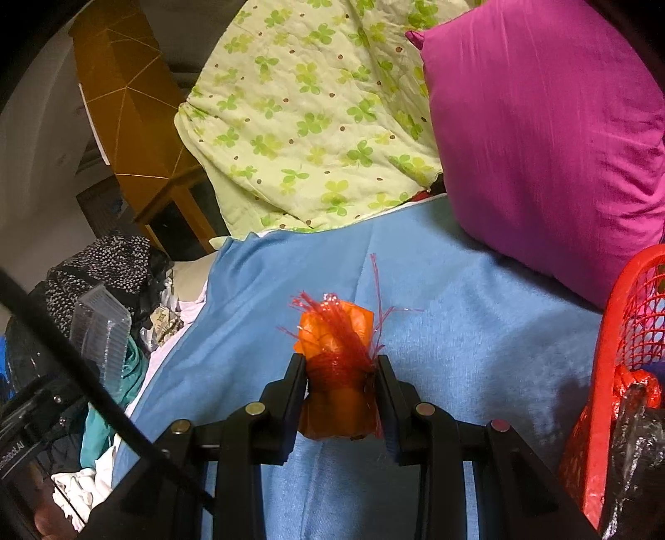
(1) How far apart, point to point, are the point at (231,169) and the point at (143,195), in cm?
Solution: around 50.4 cm
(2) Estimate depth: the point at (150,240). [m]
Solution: around 1.010 m
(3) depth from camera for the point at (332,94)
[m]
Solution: around 0.700 m
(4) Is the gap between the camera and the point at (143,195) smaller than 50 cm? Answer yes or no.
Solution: no
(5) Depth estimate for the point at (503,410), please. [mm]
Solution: around 170 mm
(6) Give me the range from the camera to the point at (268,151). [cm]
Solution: around 83.5 cm
